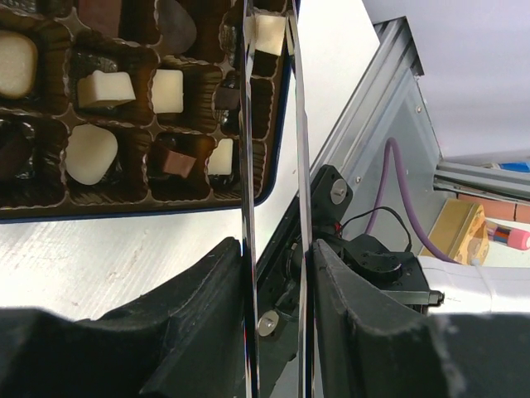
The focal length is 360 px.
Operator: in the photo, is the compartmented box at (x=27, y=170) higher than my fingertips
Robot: yes
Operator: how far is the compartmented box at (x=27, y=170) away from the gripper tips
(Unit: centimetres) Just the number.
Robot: 14.9
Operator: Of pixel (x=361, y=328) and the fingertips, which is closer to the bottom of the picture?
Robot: pixel (x=361, y=328)
